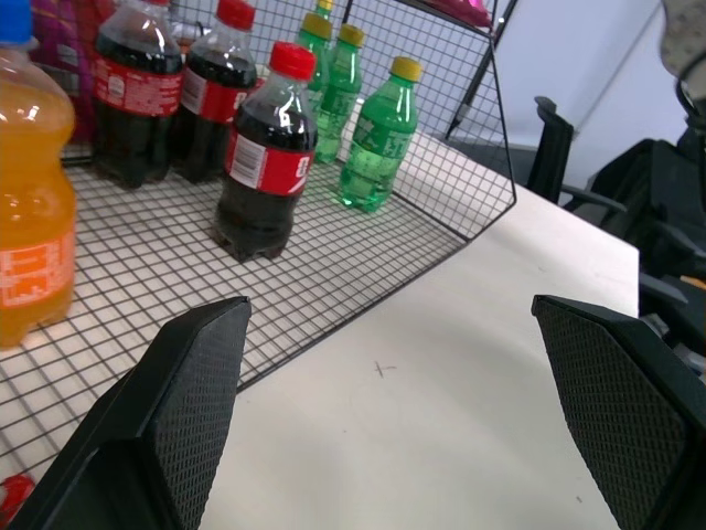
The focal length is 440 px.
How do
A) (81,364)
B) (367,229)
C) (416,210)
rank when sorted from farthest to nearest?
(416,210) > (367,229) > (81,364)

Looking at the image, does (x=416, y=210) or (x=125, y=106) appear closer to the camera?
(x=125, y=106)

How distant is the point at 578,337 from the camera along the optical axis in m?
0.085

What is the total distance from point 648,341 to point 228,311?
3.06 inches

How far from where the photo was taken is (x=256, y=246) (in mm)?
332

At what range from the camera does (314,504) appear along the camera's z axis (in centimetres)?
20.8

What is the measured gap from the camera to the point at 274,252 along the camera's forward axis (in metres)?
0.350

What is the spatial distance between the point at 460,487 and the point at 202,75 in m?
0.347

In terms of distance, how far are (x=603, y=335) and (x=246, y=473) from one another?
0.606 ft

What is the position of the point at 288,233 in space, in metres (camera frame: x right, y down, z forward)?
(-0.050, -0.026, 0.345)

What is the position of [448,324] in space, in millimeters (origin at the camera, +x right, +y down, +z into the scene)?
(82, 49, 369)

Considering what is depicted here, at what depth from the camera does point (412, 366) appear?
31.1cm

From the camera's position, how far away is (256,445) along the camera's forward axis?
0.728 feet

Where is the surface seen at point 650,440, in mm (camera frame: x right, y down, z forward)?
(45, 26, 65)

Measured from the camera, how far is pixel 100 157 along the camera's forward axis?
13.34 inches

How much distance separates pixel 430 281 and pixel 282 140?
0.200 metres

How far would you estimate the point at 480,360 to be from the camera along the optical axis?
344mm

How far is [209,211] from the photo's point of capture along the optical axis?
38.0 centimetres

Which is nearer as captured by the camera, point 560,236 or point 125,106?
point 125,106

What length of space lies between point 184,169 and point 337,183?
0.611 ft

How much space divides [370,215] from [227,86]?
20.2 cm

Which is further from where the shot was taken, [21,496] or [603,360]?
[21,496]

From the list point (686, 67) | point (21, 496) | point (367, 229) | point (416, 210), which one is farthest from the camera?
point (416, 210)
